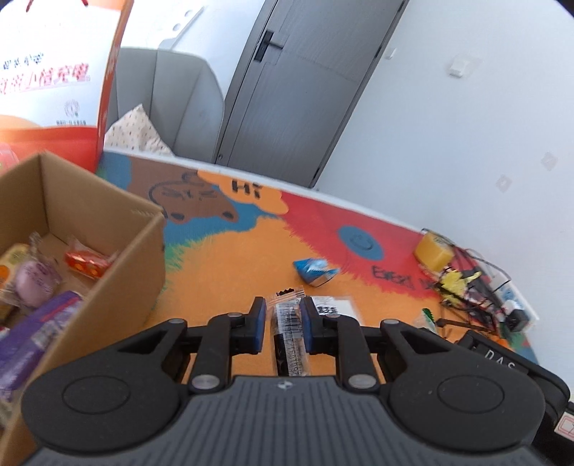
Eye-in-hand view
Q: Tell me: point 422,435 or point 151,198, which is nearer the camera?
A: point 422,435
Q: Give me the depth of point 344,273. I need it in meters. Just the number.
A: 0.368
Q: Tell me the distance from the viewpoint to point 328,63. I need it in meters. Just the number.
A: 1.503
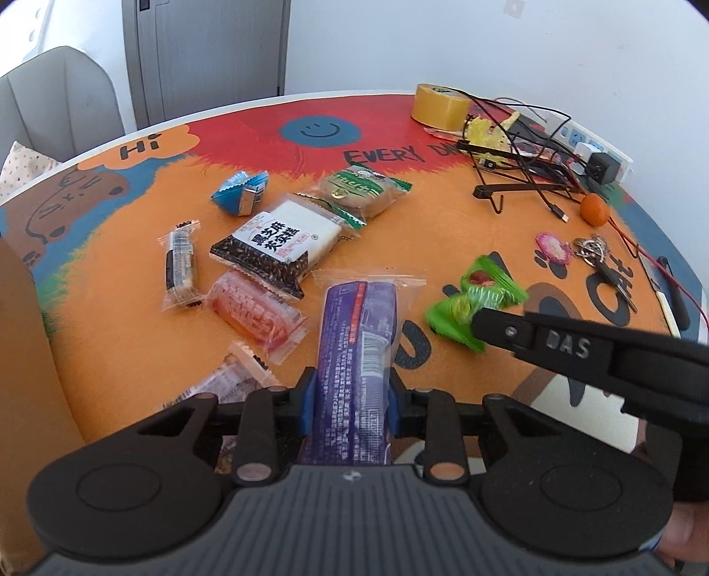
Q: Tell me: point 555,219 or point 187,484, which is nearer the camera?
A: point 187,484
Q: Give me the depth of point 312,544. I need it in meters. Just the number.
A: 0.041
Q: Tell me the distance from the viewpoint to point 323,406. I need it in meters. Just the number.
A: 0.122
